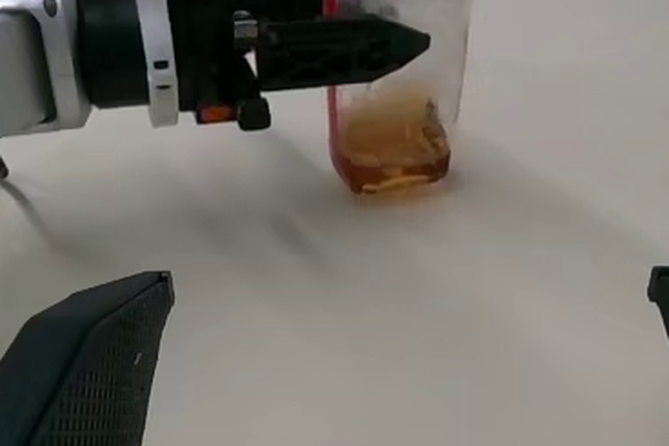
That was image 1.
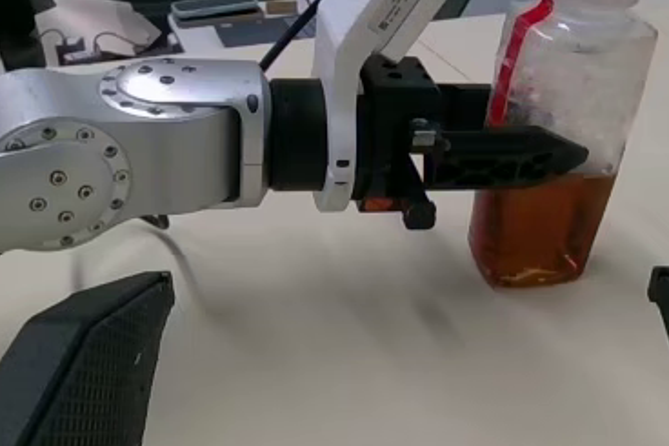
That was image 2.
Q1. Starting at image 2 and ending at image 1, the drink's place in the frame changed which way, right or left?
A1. left

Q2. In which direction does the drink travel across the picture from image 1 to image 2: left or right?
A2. right

